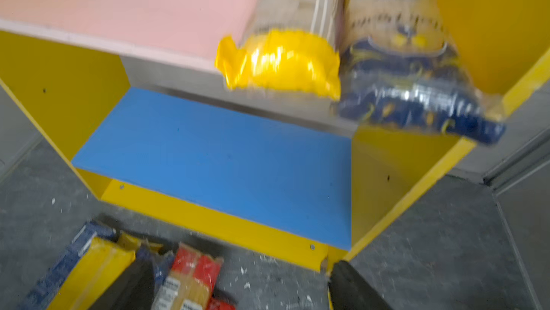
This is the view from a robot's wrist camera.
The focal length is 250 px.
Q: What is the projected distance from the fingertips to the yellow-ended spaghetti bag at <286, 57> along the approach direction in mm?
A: 83 mm
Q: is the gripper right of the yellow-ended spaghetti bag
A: no
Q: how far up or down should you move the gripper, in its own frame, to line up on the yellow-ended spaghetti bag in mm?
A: 55 mm up
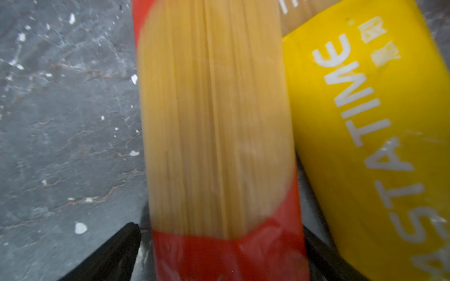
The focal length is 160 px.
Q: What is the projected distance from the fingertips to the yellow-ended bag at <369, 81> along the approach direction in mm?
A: 18 mm
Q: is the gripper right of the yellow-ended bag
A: no
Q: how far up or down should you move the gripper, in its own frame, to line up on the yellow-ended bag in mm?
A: 77 mm up
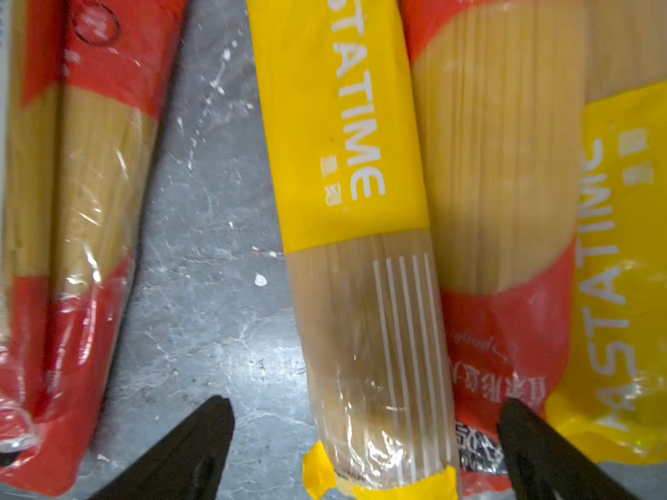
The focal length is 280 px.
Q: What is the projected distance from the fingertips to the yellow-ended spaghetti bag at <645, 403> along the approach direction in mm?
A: 16 mm
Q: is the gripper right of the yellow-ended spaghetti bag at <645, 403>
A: no
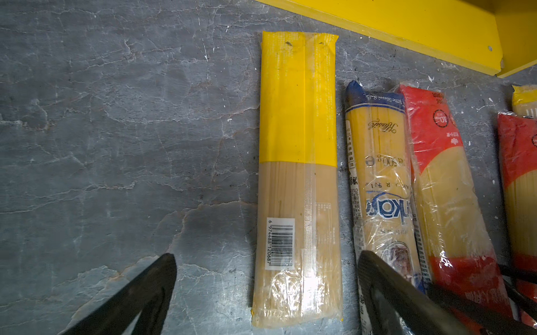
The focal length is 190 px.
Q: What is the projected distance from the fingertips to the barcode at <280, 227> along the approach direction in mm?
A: 56 mm
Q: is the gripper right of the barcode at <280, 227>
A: no
